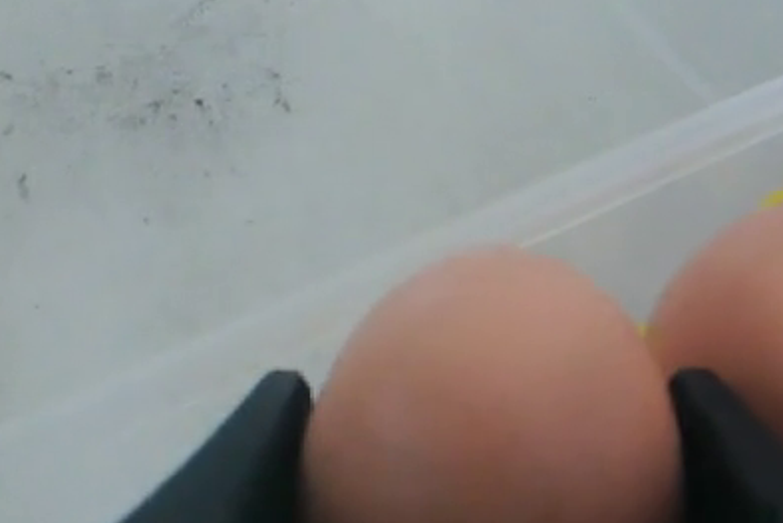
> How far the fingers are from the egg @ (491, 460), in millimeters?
31
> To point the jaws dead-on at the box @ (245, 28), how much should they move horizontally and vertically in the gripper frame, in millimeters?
left by 66 / up by 17
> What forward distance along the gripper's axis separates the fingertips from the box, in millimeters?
168
